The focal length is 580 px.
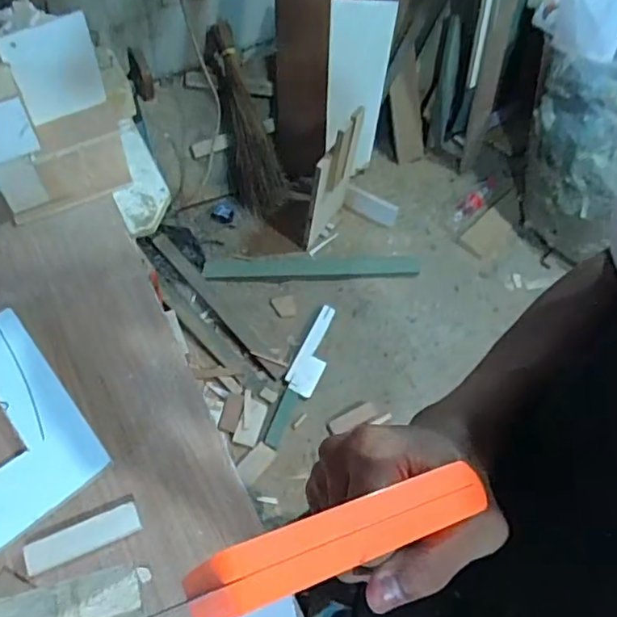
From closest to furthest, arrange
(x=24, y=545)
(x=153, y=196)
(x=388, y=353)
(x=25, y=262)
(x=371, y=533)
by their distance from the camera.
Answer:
(x=371, y=533)
(x=24, y=545)
(x=25, y=262)
(x=153, y=196)
(x=388, y=353)

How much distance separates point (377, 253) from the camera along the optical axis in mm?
1812

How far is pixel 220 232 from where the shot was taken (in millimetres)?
1789

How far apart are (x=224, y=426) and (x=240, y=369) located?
0.166 meters

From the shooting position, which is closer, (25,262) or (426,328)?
(25,262)

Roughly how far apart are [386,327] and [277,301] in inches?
12.56

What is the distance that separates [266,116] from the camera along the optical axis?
1843mm

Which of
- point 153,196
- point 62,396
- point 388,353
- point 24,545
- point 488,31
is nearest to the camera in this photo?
point 24,545

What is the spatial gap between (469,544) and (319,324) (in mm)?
1409

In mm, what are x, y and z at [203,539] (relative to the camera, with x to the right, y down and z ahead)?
(-127, 276, 665)

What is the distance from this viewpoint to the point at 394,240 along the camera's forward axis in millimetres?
1838

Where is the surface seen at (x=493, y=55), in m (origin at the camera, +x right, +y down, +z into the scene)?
(0.552, -0.780, 1.923)

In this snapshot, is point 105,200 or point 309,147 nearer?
point 105,200

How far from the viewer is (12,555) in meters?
0.623

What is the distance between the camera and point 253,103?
1813 mm

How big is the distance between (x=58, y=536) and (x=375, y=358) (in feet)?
3.642

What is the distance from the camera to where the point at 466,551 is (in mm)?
253

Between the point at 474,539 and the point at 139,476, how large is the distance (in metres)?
0.529

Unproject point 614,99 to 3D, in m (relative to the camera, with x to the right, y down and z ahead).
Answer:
(0.757, -0.524, 1.613)

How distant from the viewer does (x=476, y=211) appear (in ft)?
6.196

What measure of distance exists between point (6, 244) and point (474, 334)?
123.3 cm

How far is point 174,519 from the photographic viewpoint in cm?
67.1

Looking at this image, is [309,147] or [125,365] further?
[309,147]
